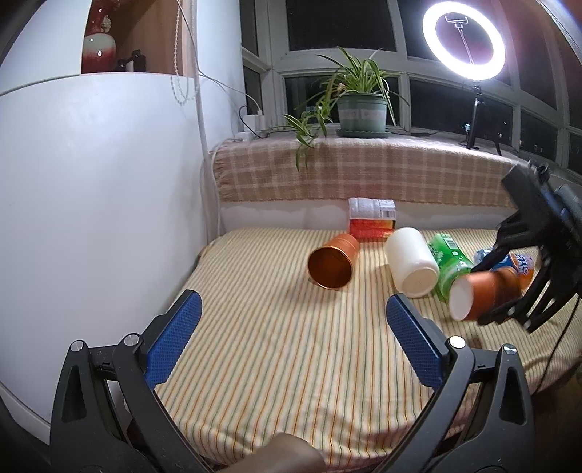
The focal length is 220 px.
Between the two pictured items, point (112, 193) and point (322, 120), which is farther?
point (322, 120)

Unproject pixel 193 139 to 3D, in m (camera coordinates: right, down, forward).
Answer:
(-0.224, -0.207, 0.446)

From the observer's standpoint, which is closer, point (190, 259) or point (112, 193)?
point (112, 193)

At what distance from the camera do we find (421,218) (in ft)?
1.55

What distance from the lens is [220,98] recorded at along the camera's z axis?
1.720ft

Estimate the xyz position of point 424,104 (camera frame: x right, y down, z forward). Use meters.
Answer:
(0.722, -0.691, 0.923)

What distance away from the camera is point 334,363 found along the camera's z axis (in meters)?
0.22

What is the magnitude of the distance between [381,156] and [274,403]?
18.29 inches

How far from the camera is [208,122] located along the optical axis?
1.592 feet

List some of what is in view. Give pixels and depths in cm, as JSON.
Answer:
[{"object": "striped yellow bedspread", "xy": [291, 364], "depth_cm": 22.4}, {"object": "fallen copper-coloured paper cup", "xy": [333, 262], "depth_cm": 37.1}, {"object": "white plastic cylinder", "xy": [413, 267], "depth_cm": 26.7}]

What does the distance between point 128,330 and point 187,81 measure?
20.28 inches

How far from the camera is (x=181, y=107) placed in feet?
1.26

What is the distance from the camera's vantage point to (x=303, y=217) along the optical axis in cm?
53.2

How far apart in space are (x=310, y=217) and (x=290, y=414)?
423 mm

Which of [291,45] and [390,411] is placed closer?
[390,411]

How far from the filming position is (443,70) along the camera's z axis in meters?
0.78

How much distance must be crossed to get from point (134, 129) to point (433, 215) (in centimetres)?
64.4

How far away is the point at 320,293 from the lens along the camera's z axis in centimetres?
32.8
